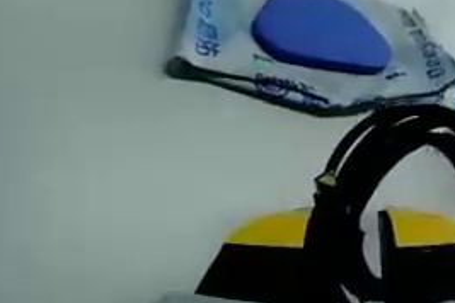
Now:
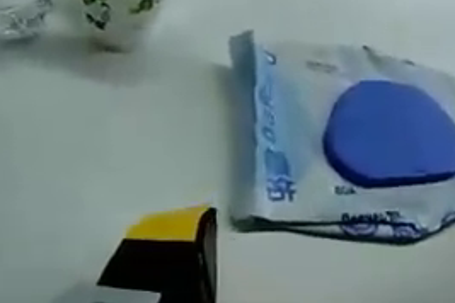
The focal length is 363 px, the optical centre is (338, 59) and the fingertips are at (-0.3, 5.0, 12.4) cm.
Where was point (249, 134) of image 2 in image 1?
[186, 5]
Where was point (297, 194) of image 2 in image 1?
[220, 53]
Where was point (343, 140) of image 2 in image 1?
[268, 24]
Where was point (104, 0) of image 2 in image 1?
out of view
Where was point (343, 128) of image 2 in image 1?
[270, 16]
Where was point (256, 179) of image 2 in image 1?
[186, 34]
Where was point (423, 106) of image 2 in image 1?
[349, 15]
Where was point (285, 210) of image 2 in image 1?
[208, 62]
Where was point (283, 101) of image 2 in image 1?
out of view
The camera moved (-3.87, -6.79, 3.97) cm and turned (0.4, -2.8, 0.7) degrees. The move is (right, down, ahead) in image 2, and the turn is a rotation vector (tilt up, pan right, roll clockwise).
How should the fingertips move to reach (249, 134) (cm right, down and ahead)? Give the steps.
In image 1: (186, 5)
Lens distortion: large, but it has little effect on this depth
With the camera's turn undone = (186, 5) rotated by (-0.4, 2.8, -0.7) degrees = (206, 10)
Shift in y = 10 - 134 = -124 px
Pixels from centre = 10 - 59 = -49 px
Depth = (focal length * move down - pixels from centre * move ahead) / shift = (363 * (-6.79) - (-49) * 3.97) / (-124) = (-2464.77 - (-194.53)) / (-124) = -2270.24 / (-124) = 18.3 cm
Right of the camera ≈ -4.6 cm
Down from the camera ≈ 3.9 cm
From the fingertips = (right, down, depth) - fingertips = (-4.6, 3.9, 18.3) - (-0.3, 5.0, 12.4) = (-4.3, -1.1, 5.9) cm
Between the fingers? no
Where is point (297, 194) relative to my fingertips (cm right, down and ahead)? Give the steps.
In image 1: (220, 53)
Lens distortion: small
With the camera's turn undone = (220, 53) rotated by (-0.4, 2.8, -0.7) degrees = (239, 57)
Shift in y = 57 - 194 = -137 px
Pixels from centre = 57 - 59 = -2 px
Depth = (focal length * move down - pixels from centre * move ahead) / shift = (363 * (-6.79) - (-2) * 3.97) / (-137) = (-2464.77 - (-7.94)) / (-137) = -2456.83 / (-137) = 17.9 cm
Right of the camera ≈ -2.1 cm
Down from the camera ≈ 7.1 cm
From the fingertips = (right, down, depth) - fingertips = (-2.1, 7.1, 17.9) - (-0.3, 5.0, 12.4) = (-1.8, 2.1, 5.5) cm
Between the fingers? no
